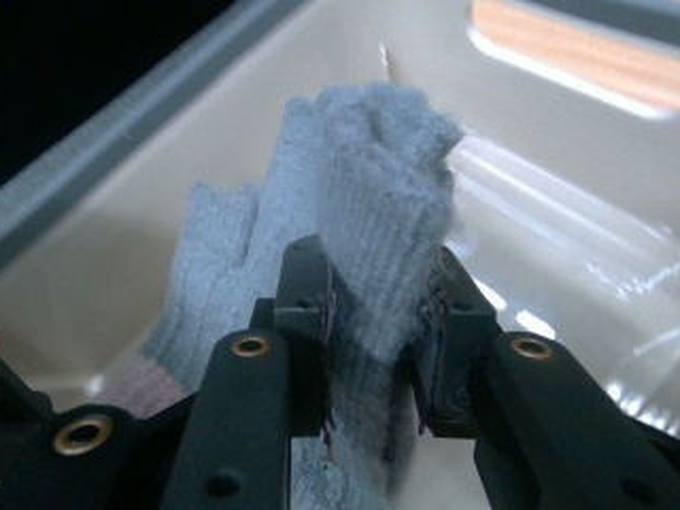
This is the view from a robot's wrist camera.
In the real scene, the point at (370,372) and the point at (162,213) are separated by 134 millimeters, point to point.
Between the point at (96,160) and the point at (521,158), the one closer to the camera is the point at (96,160).
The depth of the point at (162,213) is 192 millimeters.
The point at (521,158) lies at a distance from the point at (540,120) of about 25 millimeters.
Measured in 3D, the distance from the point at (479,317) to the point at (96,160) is 147 millimeters.
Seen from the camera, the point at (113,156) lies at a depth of 166 millimeters.
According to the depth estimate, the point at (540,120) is 189 millimeters from the camera.
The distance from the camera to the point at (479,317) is 74 millimeters.
